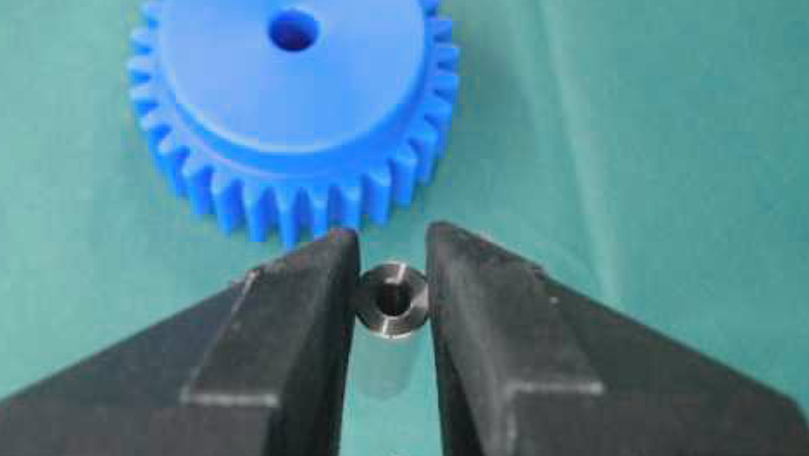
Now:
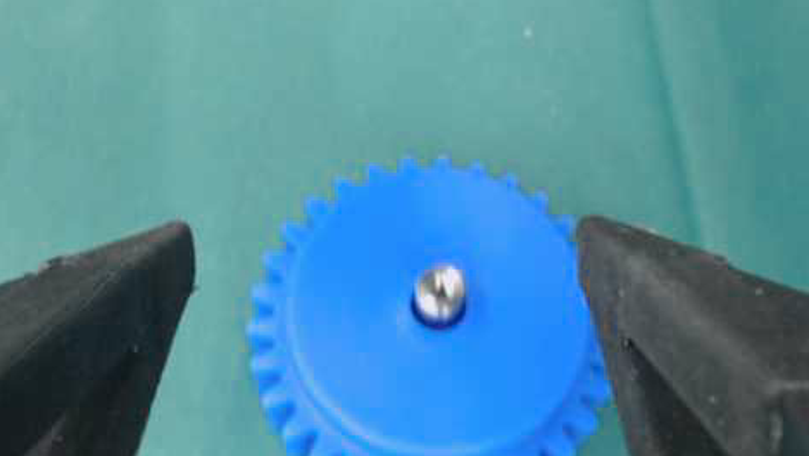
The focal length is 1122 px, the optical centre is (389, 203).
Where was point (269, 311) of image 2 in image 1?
[147, 50]
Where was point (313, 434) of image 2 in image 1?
[186, 150]
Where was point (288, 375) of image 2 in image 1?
[164, 100]
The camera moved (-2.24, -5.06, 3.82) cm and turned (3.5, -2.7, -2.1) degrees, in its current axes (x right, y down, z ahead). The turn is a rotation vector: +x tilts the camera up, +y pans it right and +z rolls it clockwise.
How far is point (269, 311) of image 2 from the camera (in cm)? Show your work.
Same point in image 1: (147, 50)
Lens distortion: small
With the camera's turn undone = (147, 50) rotated by (-3.5, 2.7, 2.1) degrees = (208, 113)
Shift in y = 113 − 311 = -198 px
Pixels from centre = 113 − 203 = -90 px
Depth = (focal length × move down − pixels from centre × move ahead) / shift = (1122 × (-5.06) − (-90) × 3.82) / (-198) = (-5677.32 − (-343.8)) / (-198) = -5333.52 / (-198) = 26.9 cm
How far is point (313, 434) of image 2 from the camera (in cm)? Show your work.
Same point in image 1: (186, 150)
Lens distortion: small
With the camera's turn undone = (186, 150) rotated by (-3.5, 2.7, 2.1) degrees = (241, 212)
Shift in y = 212 − 434 = -222 px
Pixels from centre = 212 − 203 = 9 px
Depth = (focal length × move down − pixels from centre × move ahead) / shift = (1122 × (-5.06) − 9 × 3.82) / (-222) = (-5677.32 − 34.38) / (-222) = -5711.7 / (-222) = 25.7 cm
